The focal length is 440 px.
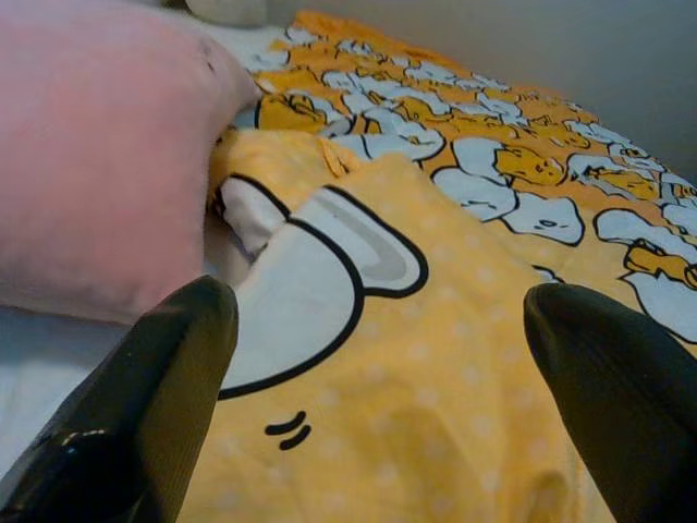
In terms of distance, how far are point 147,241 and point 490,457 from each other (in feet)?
0.657

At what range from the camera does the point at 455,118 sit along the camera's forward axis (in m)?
0.777

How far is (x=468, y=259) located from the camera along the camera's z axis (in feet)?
0.912

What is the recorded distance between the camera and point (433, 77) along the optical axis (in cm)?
99.0

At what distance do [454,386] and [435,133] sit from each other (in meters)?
0.516

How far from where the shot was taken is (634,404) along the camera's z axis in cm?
6.8

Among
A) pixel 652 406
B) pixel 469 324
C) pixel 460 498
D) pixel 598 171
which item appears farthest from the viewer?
pixel 598 171

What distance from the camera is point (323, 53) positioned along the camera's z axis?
0.928 meters

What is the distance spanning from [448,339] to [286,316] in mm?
90

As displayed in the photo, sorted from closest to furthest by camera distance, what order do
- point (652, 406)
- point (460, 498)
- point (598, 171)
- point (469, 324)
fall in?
point (652, 406), point (460, 498), point (469, 324), point (598, 171)

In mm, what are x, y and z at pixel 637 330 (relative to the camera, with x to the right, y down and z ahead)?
(49, 12, 74)

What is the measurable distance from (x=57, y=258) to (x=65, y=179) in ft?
0.132

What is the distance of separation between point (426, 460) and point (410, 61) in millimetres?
1039

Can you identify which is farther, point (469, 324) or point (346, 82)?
point (346, 82)

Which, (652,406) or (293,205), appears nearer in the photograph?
(652,406)

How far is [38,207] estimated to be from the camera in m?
0.208

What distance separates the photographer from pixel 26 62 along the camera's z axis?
0.824 feet

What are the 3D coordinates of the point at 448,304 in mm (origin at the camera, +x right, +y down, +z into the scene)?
(58, 27, 256)

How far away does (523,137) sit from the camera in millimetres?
755

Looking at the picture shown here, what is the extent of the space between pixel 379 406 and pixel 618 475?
0.159 m

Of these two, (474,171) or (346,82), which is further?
(346,82)

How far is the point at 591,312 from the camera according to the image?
8.3cm

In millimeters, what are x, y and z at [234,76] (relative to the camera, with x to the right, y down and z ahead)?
(-111, -180, 437)
